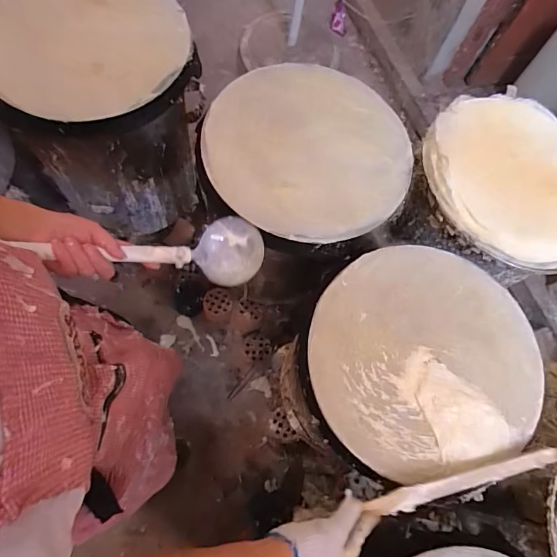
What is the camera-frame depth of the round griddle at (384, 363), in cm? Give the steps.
Opposite edges: (416, 244), (416, 483)
Real span parallel to the image plane ≈ 37.9 cm
Span in the image = 483 − 244 = 239 px
Focal length ≈ 420 px
Depth = focal length × real span ÷ span in the image = 420 × 37.9 ÷ 239 = 66.6 cm
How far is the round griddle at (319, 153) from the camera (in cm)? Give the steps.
Opposite edges: (200, 156), (413, 156)
Real span parallel to the image plane ≈ 39.9 cm
Span in the image = 413 − 200 = 213 px
Depth = focal length × real span ÷ span in the image = 420 × 39.9 ÷ 213 = 78.7 cm
